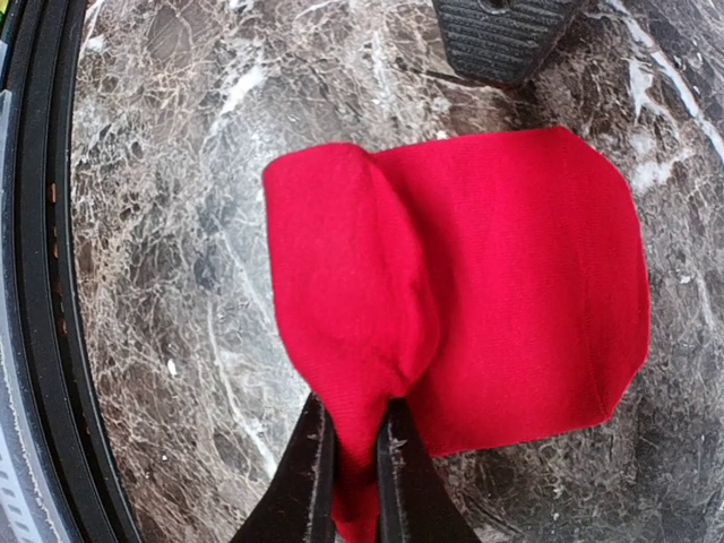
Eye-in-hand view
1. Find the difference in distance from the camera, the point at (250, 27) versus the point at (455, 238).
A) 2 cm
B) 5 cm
A
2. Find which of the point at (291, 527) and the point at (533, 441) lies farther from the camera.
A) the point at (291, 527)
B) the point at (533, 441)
B
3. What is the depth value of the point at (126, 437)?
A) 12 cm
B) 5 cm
A
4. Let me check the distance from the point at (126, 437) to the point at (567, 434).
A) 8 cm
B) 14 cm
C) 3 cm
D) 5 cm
B
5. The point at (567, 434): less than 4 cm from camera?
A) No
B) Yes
A
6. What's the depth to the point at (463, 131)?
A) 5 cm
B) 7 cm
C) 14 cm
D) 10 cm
D
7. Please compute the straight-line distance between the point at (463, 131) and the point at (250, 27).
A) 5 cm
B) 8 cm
B
